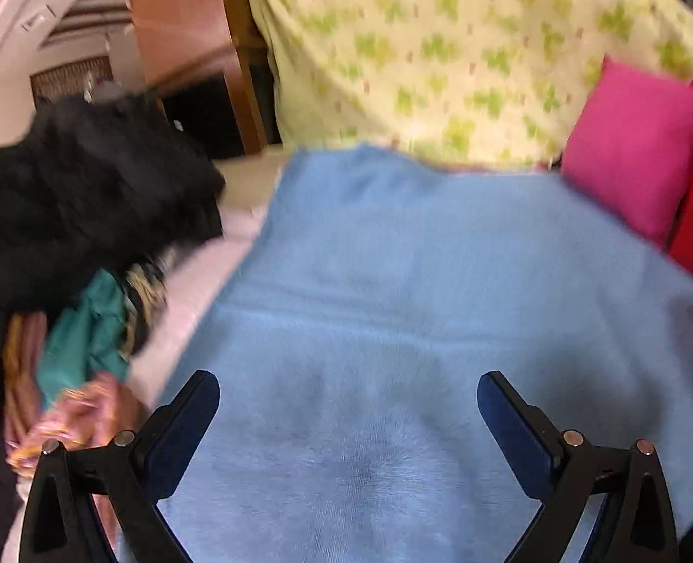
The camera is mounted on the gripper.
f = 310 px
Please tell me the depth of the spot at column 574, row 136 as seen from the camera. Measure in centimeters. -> 49.6 centimeters
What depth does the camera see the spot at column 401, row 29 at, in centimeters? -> 68.8 centimeters
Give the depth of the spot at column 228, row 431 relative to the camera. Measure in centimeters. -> 24.6 centimeters
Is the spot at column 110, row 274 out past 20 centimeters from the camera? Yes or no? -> yes
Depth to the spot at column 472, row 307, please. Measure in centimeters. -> 31.6 centimeters
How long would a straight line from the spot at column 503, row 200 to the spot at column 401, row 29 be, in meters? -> 0.663 meters
